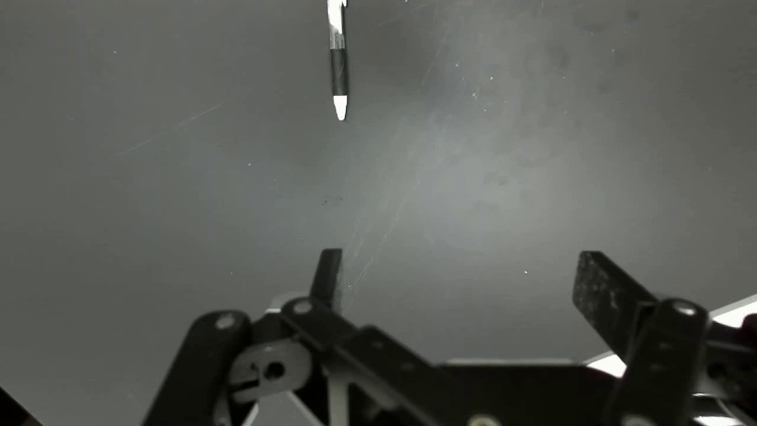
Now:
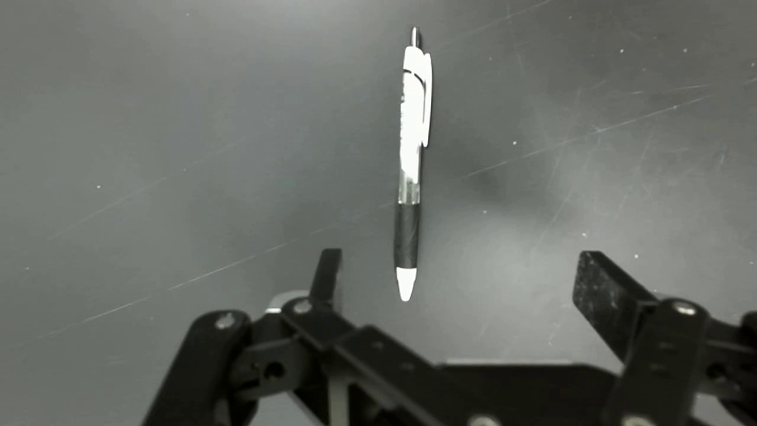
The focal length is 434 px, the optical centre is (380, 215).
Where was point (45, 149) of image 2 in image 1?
[69, 24]
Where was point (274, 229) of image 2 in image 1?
[246, 76]
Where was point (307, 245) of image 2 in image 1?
[271, 86]
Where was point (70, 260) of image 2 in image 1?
[101, 110]
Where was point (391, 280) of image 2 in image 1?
[331, 107]
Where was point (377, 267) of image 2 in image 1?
[320, 98]
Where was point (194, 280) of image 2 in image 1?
[194, 118]
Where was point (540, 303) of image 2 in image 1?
[431, 116]
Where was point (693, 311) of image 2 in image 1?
on the gripper
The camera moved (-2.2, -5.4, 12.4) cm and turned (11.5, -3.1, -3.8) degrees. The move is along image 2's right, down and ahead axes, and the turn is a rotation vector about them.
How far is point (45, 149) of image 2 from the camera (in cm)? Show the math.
In image 1: (69, 24)
Lens distortion: small
With the camera's turn undone = (69, 24) rotated by (-11.5, 3.1, 3.8) degrees = (131, 108)
Disparity in x = 131 - 45 = 86 px
Pixels from centre = 131 - 380 = -249 px
Depth = (focal length * move right - pixels from centre * move ahead) / disparity = (434 * (-2.2) - (-249) * 12.4) / 86 = (-954.8 - (-3087.6)) / 86 = 2132.8 / 86 = 24.8 cm
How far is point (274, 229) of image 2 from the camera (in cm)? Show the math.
In image 1: (246, 76)
Lens distortion: small
With the camera's turn undone = (246, 76) rotated by (-11.5, 3.1, 3.8) degrees = (283, 161)
Disparity in y = 161 - 229 = -68 px
Pixels from centre = 161 - 215 = -54 px
Depth = (focal length * move down - pixels from centre * move ahead) / disparity = (434 * (-5.4) - (-54) * 12.4) / (-68) = (-2343.6 - (-669.6)) / (-68) = -1674 / (-68) = 24.6 cm
